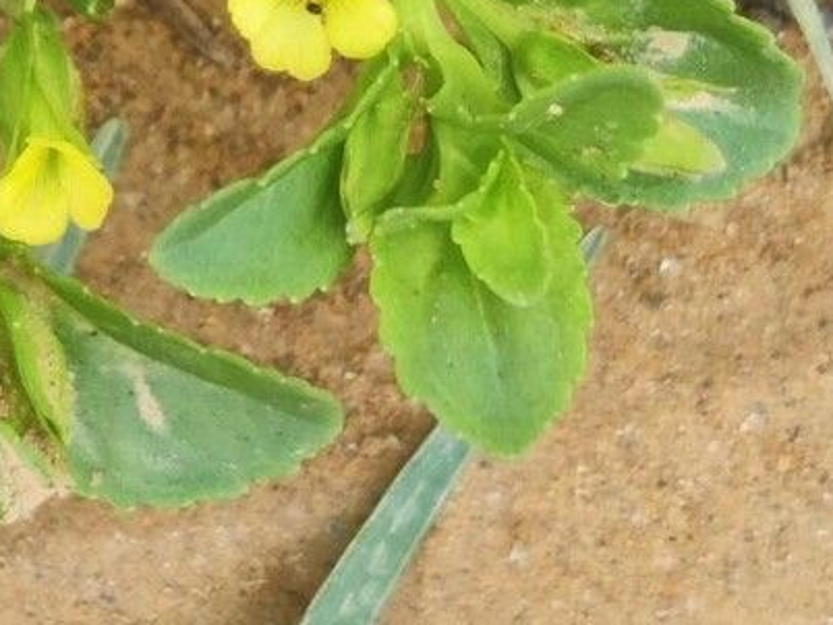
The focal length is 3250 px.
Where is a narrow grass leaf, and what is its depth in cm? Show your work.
Location: (400, 518)
Opposite edges: (330, 621), (604, 228)
Span in pixels = √((604 - 330)² + (621 - 228)²) = 479 px
Real span ≈ 2.9 cm
Depth = focal length · real span / span in pixels = 3250 · 2.9 / 479 = 19.7 cm
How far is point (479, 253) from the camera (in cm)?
15.6
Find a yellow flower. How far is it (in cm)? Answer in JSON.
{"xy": [309, 19], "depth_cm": 15.7}
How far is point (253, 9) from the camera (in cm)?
15.6
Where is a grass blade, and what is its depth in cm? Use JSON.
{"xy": [63, 265], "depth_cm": 19.1}
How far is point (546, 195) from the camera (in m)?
0.161
